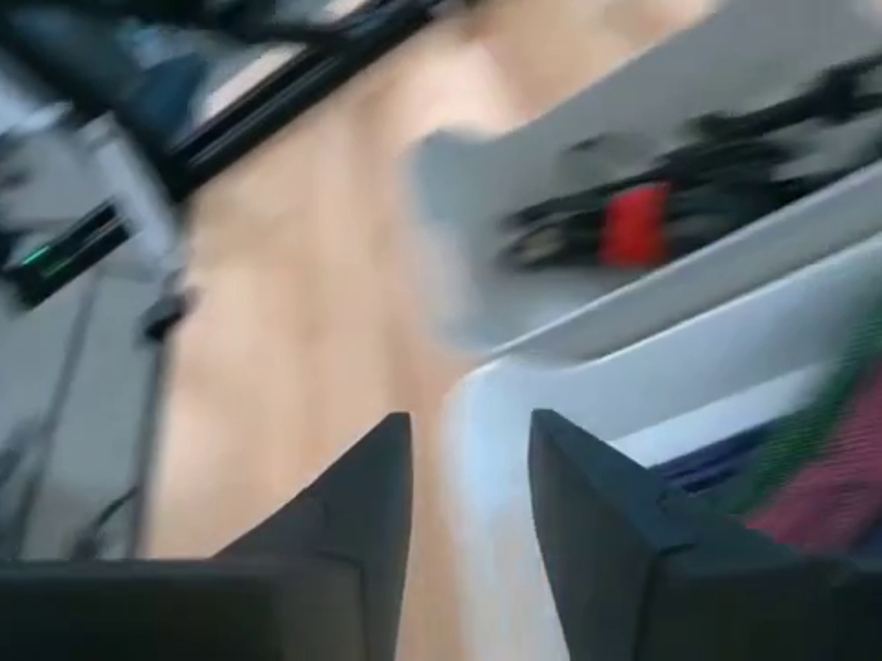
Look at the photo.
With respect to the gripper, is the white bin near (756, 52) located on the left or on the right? Right.
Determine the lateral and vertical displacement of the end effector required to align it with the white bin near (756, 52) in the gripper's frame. Right by 142 mm; up by 81 mm.
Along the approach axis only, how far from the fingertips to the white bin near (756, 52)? 201 mm.
